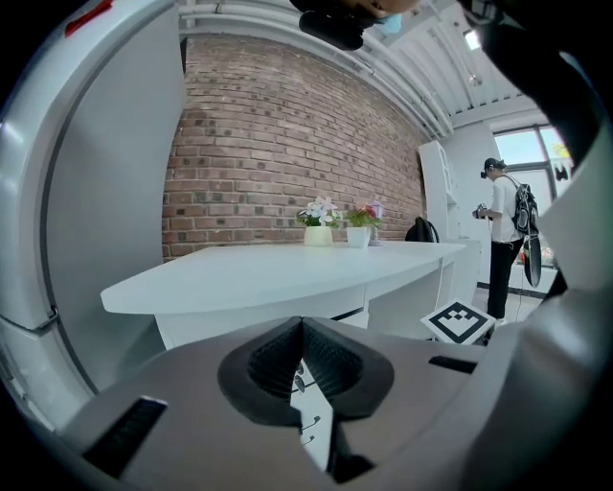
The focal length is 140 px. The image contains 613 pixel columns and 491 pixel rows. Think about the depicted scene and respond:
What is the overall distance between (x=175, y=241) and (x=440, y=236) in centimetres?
228.2

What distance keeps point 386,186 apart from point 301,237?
3.078 ft

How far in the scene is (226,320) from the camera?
147 mm

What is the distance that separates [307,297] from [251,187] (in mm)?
657

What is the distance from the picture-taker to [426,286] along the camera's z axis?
1.780ft

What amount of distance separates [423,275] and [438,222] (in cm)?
153.5

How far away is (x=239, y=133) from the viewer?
0.611m

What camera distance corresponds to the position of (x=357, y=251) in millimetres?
393

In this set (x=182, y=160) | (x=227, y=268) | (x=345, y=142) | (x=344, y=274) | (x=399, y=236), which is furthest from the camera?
(x=399, y=236)

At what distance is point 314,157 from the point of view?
80.7cm

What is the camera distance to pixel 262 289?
117 millimetres

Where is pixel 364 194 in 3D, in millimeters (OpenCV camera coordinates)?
(444, -395, 1004)

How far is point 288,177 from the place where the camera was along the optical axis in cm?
74.8

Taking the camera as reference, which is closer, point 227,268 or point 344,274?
point 344,274

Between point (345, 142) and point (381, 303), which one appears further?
point (345, 142)

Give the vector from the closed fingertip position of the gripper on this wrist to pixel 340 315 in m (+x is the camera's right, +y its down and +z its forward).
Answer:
(0.052, 0.061, 0.118)

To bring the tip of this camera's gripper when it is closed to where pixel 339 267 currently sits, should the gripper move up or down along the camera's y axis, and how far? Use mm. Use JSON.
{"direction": "up", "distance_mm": 25}

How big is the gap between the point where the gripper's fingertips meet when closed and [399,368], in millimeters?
75

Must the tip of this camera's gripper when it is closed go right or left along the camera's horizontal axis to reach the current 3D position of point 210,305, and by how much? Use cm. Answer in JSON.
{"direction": "left", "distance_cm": 7.8}

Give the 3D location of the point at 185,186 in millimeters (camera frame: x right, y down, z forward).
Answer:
(-551, -280, 531)

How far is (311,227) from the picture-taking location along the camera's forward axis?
0.565 meters

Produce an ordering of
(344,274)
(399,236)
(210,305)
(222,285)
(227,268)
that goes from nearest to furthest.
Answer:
(210,305) < (222,285) < (344,274) < (227,268) < (399,236)

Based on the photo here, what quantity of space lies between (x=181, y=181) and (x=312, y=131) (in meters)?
0.805

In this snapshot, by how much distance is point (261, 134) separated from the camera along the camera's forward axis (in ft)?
2.160

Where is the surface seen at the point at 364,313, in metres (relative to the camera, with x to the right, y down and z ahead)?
(0.115, 0.128, 0.255)

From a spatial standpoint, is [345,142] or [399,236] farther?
[399,236]

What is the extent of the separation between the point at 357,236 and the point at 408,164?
161.3 cm
